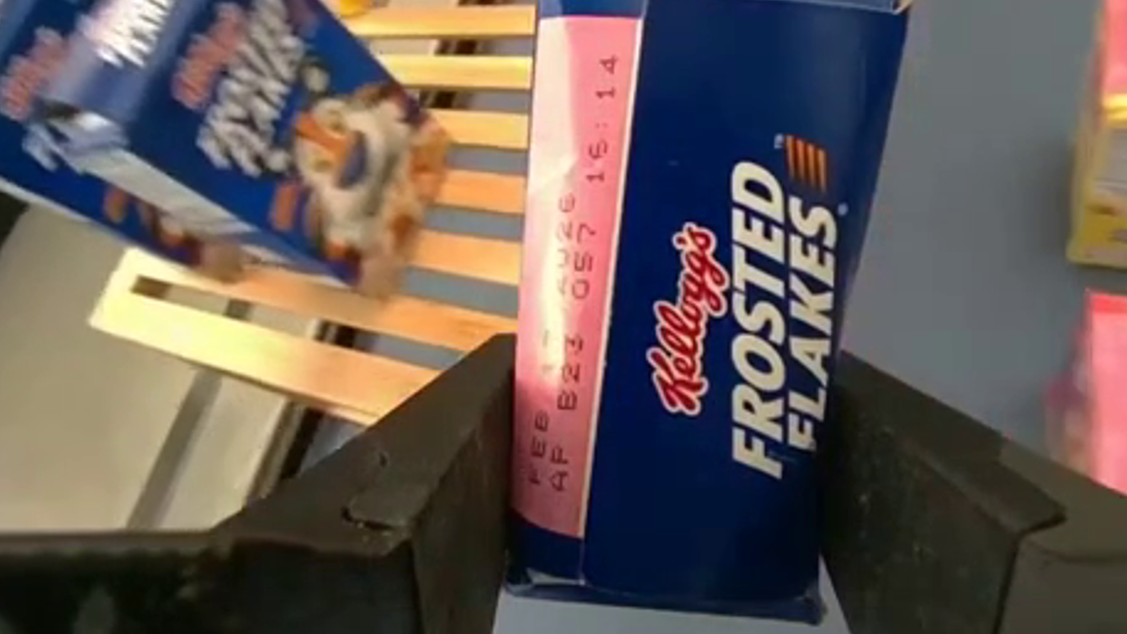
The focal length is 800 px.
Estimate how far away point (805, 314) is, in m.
0.084
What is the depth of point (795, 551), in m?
0.087
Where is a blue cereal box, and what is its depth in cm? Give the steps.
Location: (716, 72)
Opposite edges: (524, 268), (842, 307)
Size in the image = √((842 − 524)² + (307 − 268)²) = 320 px
Real size ≈ 3.4 cm
Distance from the camera = focal length × real size ÷ size in the image = 800 × 3.4 ÷ 320 = 8.5 cm
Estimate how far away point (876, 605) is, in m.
0.081
